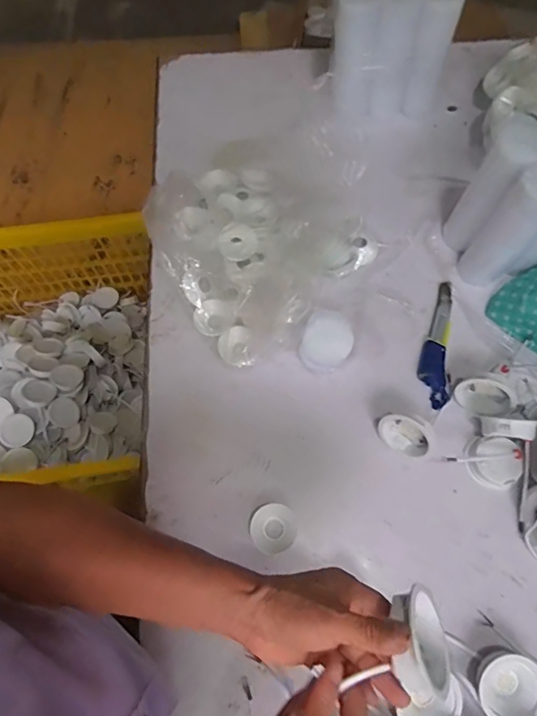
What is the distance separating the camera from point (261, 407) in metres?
0.662

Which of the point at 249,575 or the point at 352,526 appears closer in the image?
the point at 249,575

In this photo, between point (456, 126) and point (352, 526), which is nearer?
point (352, 526)

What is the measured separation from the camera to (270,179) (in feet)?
2.562

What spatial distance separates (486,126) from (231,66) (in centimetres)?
47.0

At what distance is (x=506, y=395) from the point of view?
0.612 meters

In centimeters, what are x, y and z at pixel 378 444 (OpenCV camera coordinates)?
(15.2, 11.9, 65.2)

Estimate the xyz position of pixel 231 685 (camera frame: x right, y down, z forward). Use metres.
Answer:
(-0.042, 0.368, 0.531)

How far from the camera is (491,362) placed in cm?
66.7

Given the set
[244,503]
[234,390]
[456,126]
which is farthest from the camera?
[456,126]

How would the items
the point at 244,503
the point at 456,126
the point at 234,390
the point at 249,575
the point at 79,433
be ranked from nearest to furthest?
the point at 249,575
the point at 244,503
the point at 234,390
the point at 456,126
the point at 79,433

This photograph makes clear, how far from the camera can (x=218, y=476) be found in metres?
0.621

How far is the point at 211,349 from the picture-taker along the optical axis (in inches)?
27.04

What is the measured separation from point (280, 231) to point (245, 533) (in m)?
0.431

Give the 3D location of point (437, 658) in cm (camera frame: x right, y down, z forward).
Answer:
(12.3, 21.8, 34.2)

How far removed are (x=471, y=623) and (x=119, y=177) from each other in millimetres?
1916

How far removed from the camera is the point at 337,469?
0.642 meters

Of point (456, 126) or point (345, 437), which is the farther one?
point (456, 126)

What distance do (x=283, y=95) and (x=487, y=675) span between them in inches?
37.60

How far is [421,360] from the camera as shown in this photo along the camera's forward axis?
666 millimetres

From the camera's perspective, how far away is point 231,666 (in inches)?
21.01

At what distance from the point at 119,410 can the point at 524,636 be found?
98.2cm

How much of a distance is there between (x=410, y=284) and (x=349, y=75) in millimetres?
366
